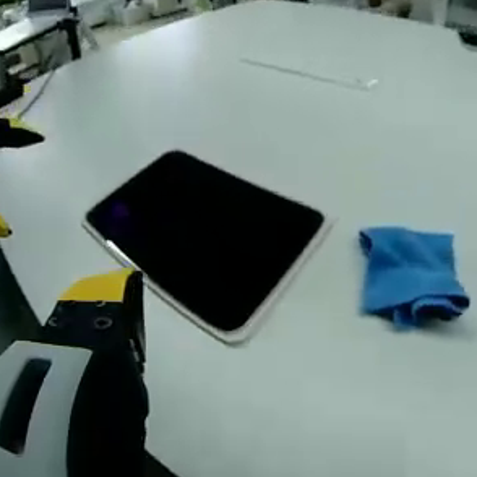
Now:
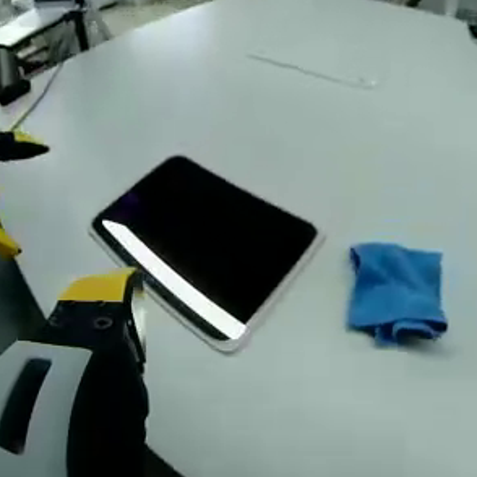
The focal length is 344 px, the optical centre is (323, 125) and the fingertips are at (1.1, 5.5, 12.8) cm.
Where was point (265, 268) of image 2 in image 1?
[270, 257]
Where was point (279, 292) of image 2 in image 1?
[288, 280]
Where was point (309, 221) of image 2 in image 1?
[314, 208]
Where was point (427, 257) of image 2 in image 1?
[439, 239]
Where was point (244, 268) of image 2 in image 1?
[247, 258]
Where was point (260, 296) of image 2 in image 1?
[267, 284]
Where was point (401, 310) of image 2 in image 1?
[420, 289]
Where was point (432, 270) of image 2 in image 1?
[445, 251]
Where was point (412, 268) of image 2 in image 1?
[426, 249]
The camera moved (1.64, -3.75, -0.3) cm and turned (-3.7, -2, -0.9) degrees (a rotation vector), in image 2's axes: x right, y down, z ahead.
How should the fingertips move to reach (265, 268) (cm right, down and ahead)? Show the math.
Same point in image 1: (270, 257)
Lens distortion: too large to triangulate
Estimated depth ≈ 30.1 cm
Right of the camera ≈ -5.5 cm
Down from the camera ≈ 13.5 cm
From the fingertips = (right, down, depth) − fingertips = (-5.5, 13.5, 30.1) − (1.1, 5.5, 12.8) = (-6.6, 8.0, 17.3) cm
Between the fingers? no
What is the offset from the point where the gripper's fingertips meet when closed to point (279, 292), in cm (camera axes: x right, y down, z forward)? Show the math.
Same point in image 1: (288, 280)
Lens distortion: too large to triangulate
Estimated depth ≈ 28.0 cm
Right of the camera ≈ -3.9 cm
Down from the camera ≈ 14.9 cm
From the fingertips = (right, down, depth) − fingertips = (-3.9, 14.9, 28.0) − (1.1, 5.5, 12.8) = (-5.0, 9.4, 15.2) cm
Between the fingers? no
